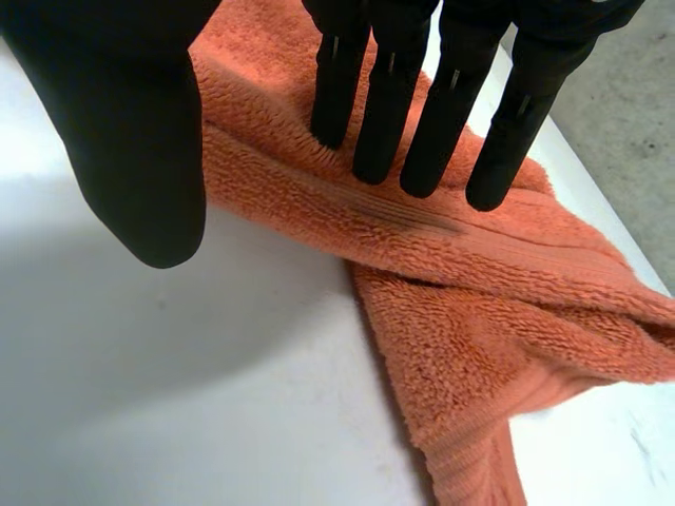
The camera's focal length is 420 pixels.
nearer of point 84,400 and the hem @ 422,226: point 84,400
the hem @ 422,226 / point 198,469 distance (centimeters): 11.0
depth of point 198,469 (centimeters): 10.8
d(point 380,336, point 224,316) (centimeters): 6.3
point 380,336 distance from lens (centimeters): 16.4
